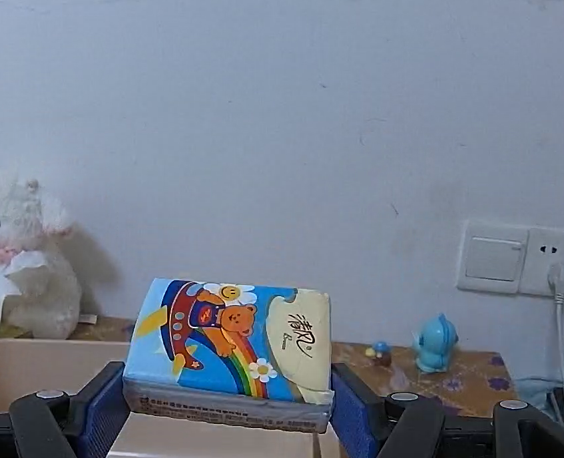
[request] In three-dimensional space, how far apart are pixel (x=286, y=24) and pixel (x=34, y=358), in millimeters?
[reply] Around 442 mm
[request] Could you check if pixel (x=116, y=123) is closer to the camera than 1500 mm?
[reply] Yes
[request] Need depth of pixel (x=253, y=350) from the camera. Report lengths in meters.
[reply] Around 0.130 m
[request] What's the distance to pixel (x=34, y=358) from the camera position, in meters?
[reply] Around 0.373 m
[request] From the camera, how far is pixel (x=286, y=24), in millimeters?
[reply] Around 544 mm
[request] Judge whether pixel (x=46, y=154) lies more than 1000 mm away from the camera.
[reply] No
